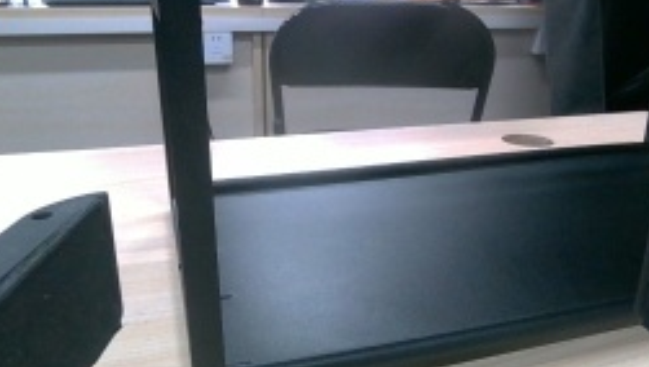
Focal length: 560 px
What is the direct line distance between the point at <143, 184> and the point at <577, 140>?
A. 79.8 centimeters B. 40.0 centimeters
B
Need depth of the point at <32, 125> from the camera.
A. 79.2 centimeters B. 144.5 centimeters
B
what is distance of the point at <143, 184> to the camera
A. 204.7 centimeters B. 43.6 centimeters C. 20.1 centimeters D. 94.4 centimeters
B
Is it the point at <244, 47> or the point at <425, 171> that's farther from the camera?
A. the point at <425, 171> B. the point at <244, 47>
B
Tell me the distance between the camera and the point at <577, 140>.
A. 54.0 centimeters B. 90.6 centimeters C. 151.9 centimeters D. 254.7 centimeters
A
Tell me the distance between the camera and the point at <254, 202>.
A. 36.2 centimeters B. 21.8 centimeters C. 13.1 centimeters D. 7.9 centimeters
A
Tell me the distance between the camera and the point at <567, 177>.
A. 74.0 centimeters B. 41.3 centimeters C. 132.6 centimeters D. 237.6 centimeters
B
